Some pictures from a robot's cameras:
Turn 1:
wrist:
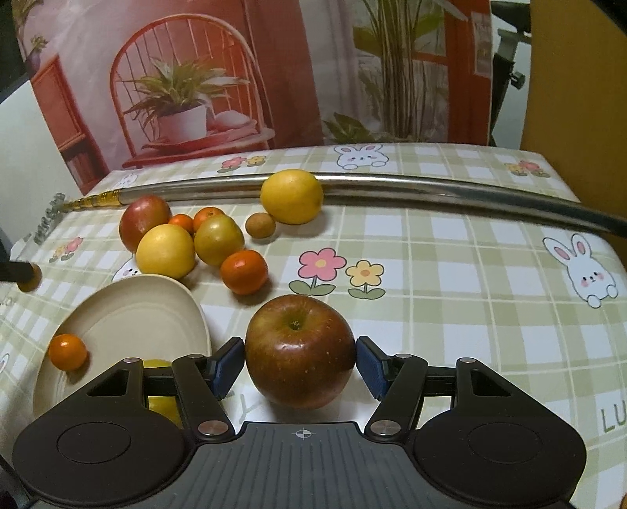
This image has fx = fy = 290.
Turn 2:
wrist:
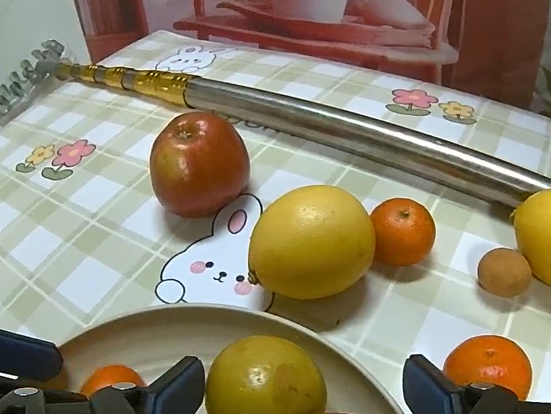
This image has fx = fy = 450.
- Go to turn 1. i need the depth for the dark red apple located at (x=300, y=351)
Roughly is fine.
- around 5 in
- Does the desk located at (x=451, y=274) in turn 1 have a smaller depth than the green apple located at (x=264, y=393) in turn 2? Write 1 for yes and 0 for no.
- 0
